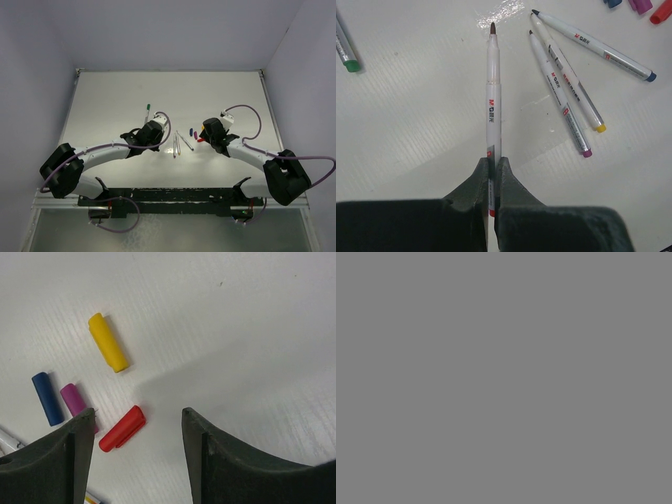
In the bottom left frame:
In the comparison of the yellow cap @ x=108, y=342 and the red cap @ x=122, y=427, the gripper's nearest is the red cap.
